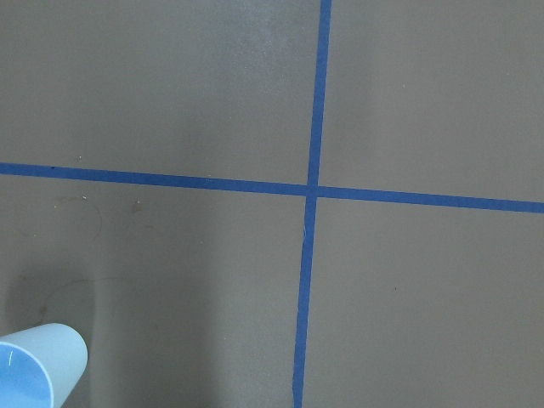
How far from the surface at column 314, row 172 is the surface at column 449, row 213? 0.130 m
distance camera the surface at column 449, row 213 0.361 m
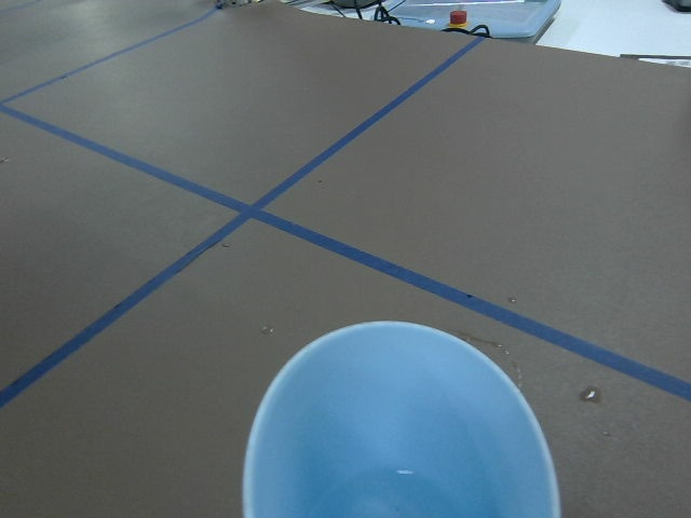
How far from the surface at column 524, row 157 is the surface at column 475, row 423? 0.282 m
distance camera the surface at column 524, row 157 0.392 m
